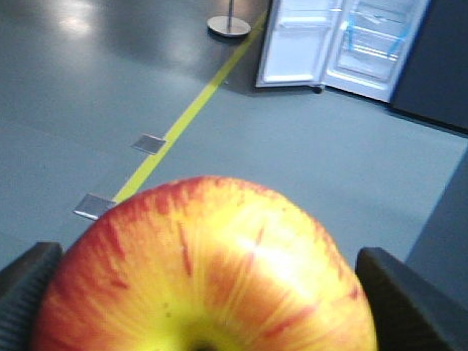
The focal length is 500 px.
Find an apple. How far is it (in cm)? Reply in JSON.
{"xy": [207, 299], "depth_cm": 9.2}
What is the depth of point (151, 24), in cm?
313.4
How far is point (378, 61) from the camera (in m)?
2.606
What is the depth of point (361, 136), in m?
2.395
